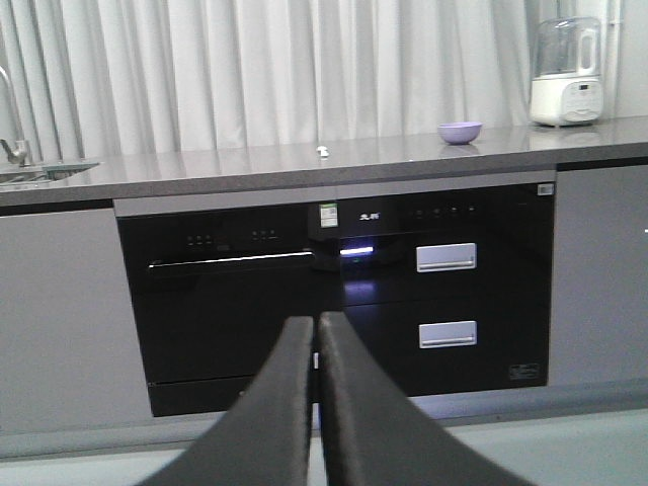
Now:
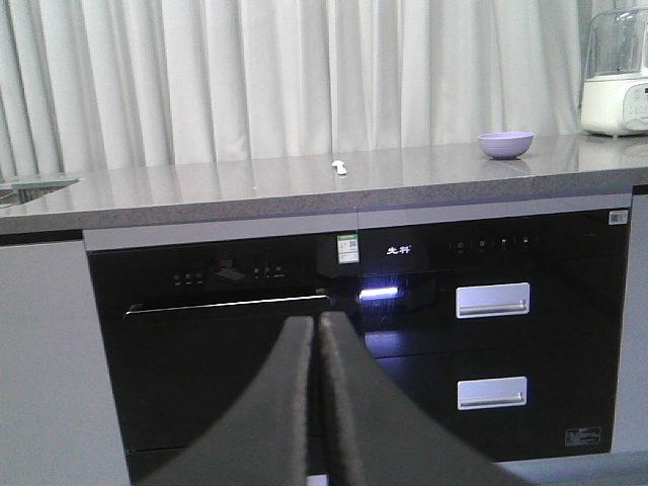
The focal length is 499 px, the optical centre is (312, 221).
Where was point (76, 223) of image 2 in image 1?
[107, 193]
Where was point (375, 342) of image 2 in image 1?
[353, 292]
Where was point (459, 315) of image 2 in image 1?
[419, 269]
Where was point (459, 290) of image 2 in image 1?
[418, 249]
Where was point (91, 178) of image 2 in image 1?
[109, 162]
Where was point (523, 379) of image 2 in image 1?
[473, 323]
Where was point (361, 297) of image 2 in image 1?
[341, 254]
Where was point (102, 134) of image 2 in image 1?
[117, 124]
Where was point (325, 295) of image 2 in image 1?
[310, 252]
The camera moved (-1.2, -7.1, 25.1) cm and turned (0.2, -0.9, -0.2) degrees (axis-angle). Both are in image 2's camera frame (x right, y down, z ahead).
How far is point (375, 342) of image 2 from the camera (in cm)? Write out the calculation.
Same point in image 1: (353, 292)
Lens distortion: small
Corrected for the turn = (353, 292) rotated by (-0.2, 0.9, 0.2) degrees = (361, 294)
Disparity in y = 294 - 342 = -48 px
Pixels from centre = 294 - 221 = 73 px
Depth = (focal length * move down - pixels from centre * move ahead) / disparity = (499 * (-7.1) - 73 * 25.1) / (-48) = (-3542.9 - 1832.3) / (-48) = -5375.2 / (-48) = 112.0 cm
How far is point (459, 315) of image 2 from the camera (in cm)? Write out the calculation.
Same point in image 1: (419, 269)
Lens distortion: small
Corrected for the turn = (419, 269) rotated by (-0.2, 0.9, 0.2) degrees = (427, 271)
Disparity in y = 271 - 315 = -44 px
Pixels from centre = 271 - 221 = 50 px
Depth = (focal length * move down - pixels from centre * move ahead) / disparity = (499 * (-7.1) - 50 * 25.1) / (-44) = (-3542.9 - 1255) / (-44) = -4797.9 / (-44) = 109.0 cm
